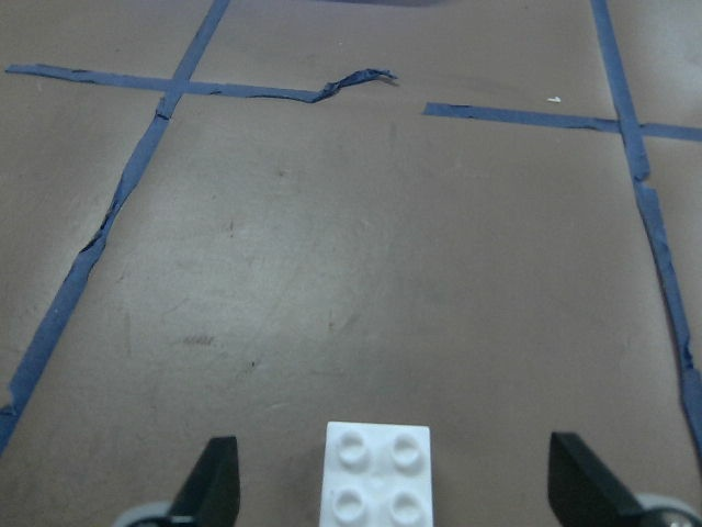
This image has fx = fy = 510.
What's the z-distance of the block @ (376, 490) from the camera? A rough figure will do.
=> 0.14m
